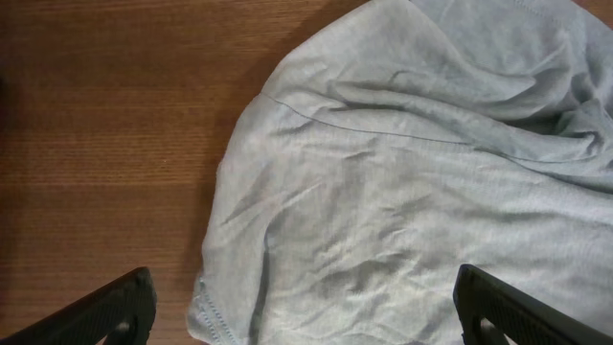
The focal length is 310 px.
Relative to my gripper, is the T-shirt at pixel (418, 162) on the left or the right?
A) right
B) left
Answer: A
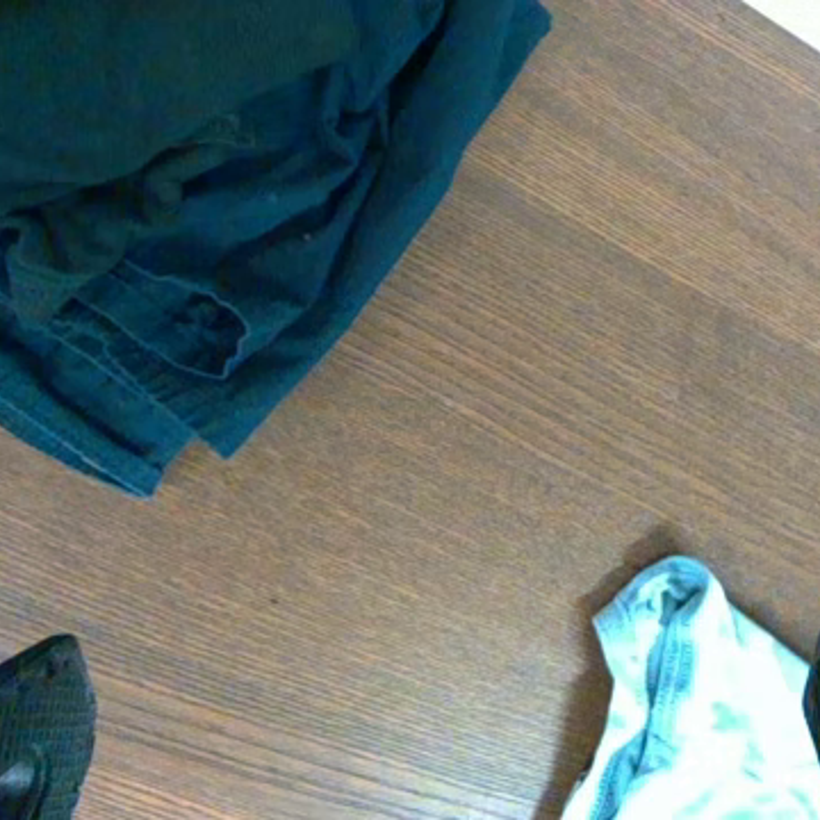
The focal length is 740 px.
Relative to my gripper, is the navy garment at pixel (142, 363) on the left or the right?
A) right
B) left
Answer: B
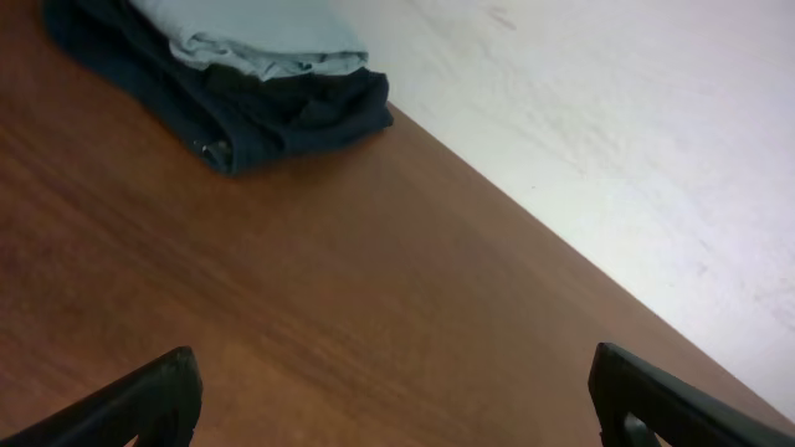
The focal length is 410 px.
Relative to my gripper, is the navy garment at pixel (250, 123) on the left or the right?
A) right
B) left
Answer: B
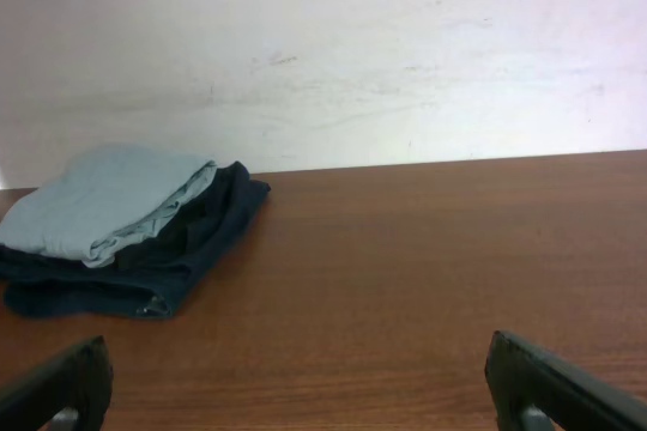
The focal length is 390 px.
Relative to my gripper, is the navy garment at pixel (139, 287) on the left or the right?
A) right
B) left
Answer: B
